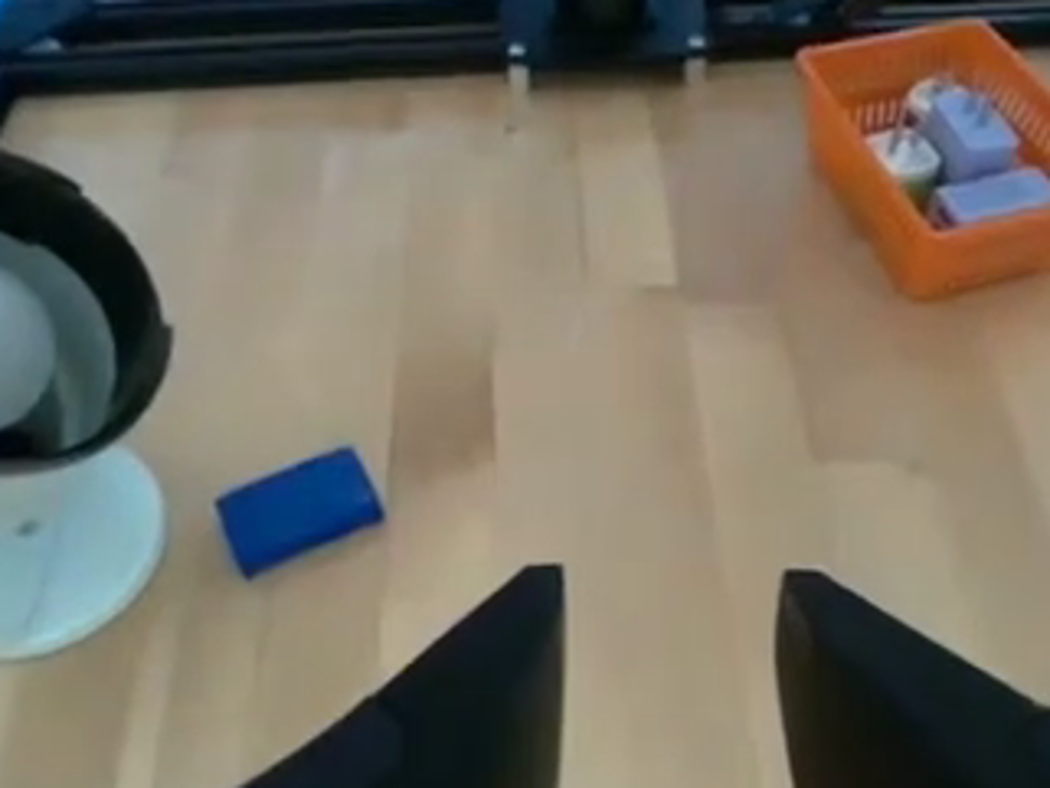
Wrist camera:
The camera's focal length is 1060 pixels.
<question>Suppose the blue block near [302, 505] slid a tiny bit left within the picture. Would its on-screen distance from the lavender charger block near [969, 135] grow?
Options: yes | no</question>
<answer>yes</answer>
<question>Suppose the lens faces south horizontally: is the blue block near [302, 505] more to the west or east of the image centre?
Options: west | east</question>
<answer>east</answer>
